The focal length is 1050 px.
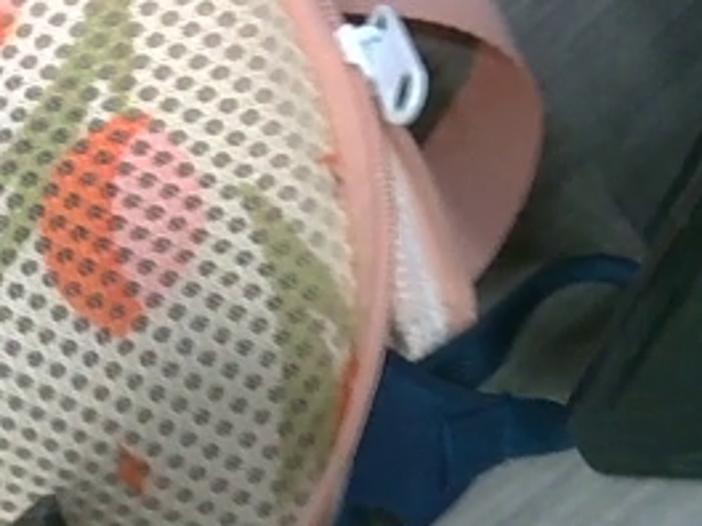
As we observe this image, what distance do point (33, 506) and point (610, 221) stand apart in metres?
0.110

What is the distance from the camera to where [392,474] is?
0.164 m

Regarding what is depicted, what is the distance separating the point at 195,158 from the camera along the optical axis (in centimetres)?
14.2

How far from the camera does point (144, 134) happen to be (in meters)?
0.142

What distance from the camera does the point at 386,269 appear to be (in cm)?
14.2

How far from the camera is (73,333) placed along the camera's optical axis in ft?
0.448

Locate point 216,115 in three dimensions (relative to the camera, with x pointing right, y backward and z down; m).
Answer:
(-0.018, -0.143, -0.020)

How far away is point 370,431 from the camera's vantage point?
161 millimetres

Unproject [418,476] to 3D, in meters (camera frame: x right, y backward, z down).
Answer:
(0.011, -0.167, 0.034)

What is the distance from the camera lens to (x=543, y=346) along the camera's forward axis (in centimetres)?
19.1

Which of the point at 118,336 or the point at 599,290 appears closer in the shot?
the point at 118,336

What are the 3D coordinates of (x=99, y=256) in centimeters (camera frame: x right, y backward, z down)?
(-3.4, -13.8, -0.1)

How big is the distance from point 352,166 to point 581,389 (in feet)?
0.143

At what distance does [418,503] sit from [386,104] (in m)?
0.064

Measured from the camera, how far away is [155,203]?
140 mm

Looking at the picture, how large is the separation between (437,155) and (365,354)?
63 millimetres

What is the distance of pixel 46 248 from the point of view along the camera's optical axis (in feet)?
0.458

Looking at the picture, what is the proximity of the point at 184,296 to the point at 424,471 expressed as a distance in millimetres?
53

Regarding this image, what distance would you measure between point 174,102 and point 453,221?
0.062 metres
